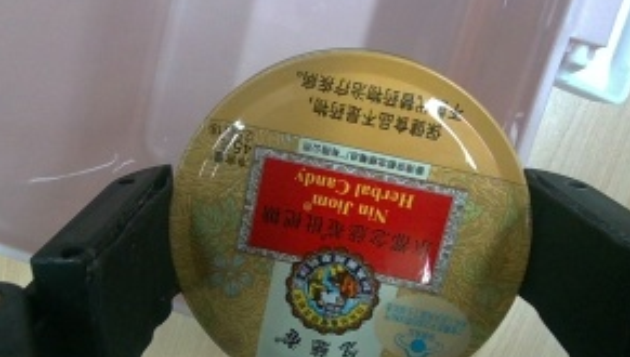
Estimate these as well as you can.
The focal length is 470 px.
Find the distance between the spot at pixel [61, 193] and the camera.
I'd say 176 millimeters.
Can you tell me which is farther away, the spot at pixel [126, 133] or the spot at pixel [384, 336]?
The spot at pixel [126, 133] is more distant.
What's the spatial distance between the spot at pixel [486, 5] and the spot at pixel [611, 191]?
The distance is about 109 millimeters.
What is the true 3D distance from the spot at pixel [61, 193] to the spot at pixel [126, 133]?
Approximately 67 millimeters.
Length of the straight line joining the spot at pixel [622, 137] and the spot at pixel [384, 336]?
Best guess: 199 millimeters.
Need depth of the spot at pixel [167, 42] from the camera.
About 243 millimeters.
